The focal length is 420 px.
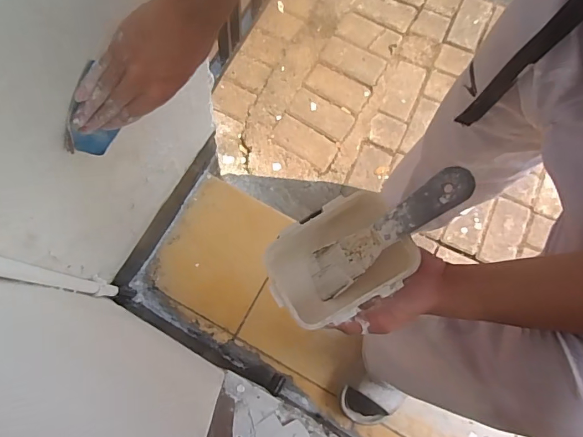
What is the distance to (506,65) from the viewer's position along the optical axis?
53.2 cm

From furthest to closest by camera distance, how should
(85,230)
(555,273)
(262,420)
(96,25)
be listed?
1. (262,420)
2. (85,230)
3. (555,273)
4. (96,25)

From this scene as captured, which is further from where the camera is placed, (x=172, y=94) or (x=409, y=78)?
(x=409, y=78)

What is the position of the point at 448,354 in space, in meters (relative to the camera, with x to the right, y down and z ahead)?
(0.183, 0.163, 0.534)

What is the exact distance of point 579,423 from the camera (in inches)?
16.10

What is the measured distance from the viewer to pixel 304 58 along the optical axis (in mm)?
1362

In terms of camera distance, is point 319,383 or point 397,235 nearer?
point 397,235

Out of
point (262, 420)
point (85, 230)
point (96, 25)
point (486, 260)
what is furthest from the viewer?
point (486, 260)

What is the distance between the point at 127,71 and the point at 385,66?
115.2 cm

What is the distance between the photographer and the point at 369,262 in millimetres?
431

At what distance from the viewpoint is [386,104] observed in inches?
53.42

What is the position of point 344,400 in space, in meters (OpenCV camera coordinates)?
(0.101, 0.365, 0.869)

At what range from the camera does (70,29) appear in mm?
338

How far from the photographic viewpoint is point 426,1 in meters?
1.413

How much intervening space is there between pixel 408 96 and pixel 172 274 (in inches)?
36.22

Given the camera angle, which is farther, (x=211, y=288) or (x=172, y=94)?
(x=211, y=288)

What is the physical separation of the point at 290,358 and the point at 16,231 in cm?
63.7

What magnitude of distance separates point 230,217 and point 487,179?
1.741 feet

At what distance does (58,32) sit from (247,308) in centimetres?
71.8

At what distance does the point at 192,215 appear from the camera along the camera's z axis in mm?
963

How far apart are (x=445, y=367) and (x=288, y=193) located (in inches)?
31.82

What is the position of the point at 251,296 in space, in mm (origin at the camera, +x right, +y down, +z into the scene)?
(-95, 176, 957)

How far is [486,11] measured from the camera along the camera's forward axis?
4.625 feet
